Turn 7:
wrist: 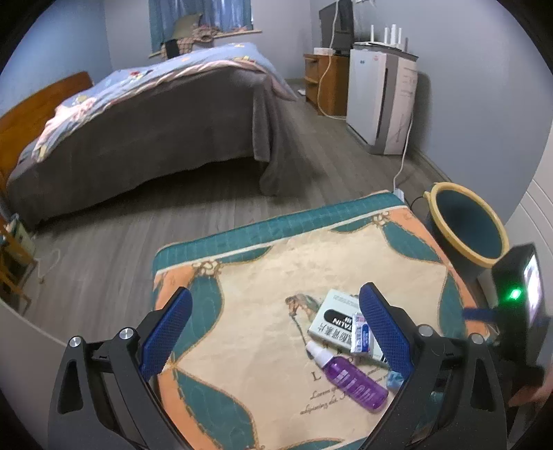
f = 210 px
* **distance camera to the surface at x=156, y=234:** 28.0 inches
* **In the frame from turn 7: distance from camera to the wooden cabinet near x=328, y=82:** 49.9 inches
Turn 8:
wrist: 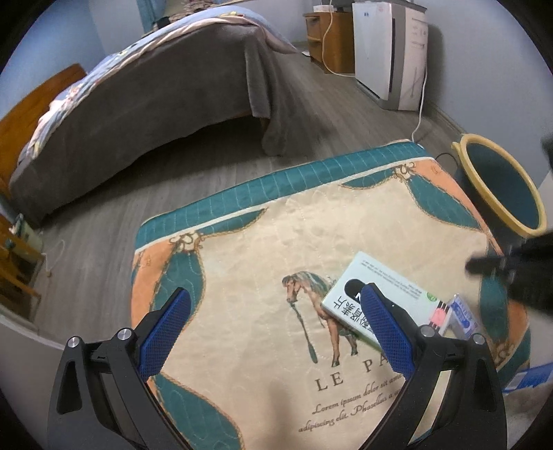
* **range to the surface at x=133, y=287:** 9.3 inches
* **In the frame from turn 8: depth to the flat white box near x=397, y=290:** 7.0 inches
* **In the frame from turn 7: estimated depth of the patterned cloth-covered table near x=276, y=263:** 13.3 inches
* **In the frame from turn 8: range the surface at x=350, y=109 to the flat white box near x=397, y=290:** 37.2 inches
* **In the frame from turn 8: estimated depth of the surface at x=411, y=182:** 10.3 inches
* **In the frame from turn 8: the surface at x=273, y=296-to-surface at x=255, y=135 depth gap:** 23.1 inches
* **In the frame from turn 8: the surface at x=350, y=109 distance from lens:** 33.5 inches
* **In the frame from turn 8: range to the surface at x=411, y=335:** 2.4 inches
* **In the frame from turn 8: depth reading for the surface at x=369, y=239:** 9.2 inches
